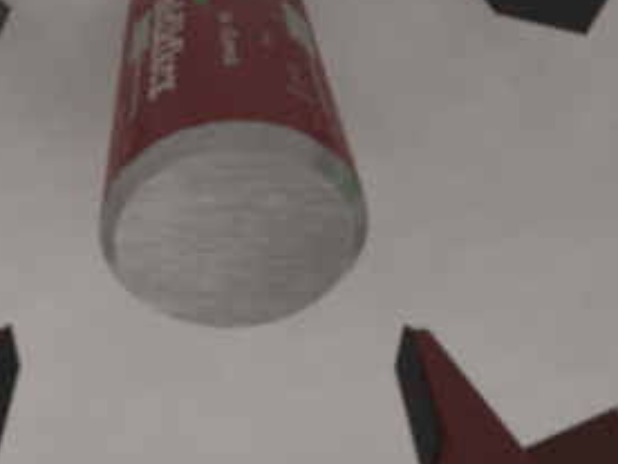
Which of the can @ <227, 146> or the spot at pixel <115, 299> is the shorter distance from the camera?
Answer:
Looks like the can @ <227, 146>.
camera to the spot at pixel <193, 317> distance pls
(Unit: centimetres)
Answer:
It's 19 centimetres away.
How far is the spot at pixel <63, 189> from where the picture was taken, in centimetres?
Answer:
Somewhere near 31 centimetres.
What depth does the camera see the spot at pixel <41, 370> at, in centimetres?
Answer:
39 centimetres from the camera.
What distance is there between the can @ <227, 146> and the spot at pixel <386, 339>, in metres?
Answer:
~0.26 metres
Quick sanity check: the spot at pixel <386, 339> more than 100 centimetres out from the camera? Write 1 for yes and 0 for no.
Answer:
0
